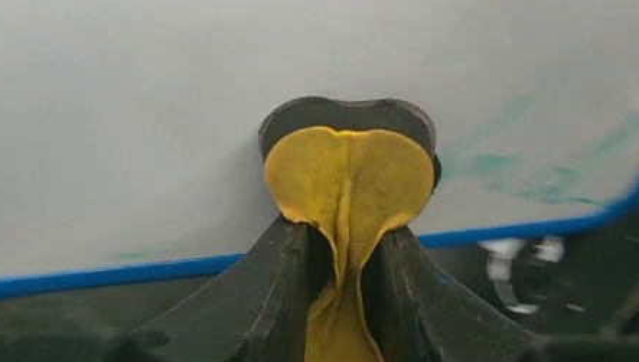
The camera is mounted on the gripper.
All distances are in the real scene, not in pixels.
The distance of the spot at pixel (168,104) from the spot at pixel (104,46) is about 2.2 cm.
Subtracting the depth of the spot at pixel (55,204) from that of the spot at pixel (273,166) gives -2.7 cm.
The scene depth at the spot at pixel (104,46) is 16.6 cm.
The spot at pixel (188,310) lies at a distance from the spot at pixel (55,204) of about 8.4 cm.
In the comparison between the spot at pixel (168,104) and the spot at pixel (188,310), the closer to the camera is the spot at pixel (188,310).
